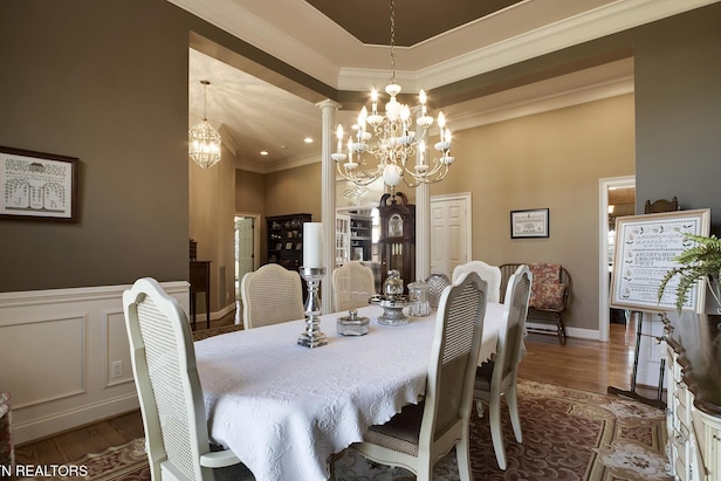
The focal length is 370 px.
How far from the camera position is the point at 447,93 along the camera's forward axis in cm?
419

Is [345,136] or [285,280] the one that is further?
[345,136]

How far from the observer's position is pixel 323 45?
3747mm

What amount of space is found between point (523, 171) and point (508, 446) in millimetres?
4072

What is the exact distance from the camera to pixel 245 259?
28.7 feet

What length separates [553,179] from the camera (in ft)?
16.5

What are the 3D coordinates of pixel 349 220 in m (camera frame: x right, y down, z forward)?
(-0.22, -0.39, 7.26)

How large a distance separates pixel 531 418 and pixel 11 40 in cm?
394

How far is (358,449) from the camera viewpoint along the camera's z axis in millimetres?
1398

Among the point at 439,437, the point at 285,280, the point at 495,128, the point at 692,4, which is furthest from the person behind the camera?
the point at 495,128

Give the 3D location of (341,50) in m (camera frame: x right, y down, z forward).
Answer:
(-0.20, -1.99, 3.87)

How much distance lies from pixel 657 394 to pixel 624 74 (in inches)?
140

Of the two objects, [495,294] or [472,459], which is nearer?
[472,459]

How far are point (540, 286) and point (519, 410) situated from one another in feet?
8.47

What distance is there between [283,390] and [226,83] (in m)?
4.41

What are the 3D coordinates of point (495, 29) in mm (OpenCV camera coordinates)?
(1276, -1989, 3509)

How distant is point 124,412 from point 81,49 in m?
2.41

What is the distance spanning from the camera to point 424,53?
392 centimetres

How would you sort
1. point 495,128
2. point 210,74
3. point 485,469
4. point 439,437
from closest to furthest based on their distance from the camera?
point 439,437 < point 485,469 < point 210,74 < point 495,128

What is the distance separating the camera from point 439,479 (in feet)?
5.95

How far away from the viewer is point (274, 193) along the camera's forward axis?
8603 mm

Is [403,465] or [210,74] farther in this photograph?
[210,74]

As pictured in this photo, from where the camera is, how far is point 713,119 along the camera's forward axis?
2789mm
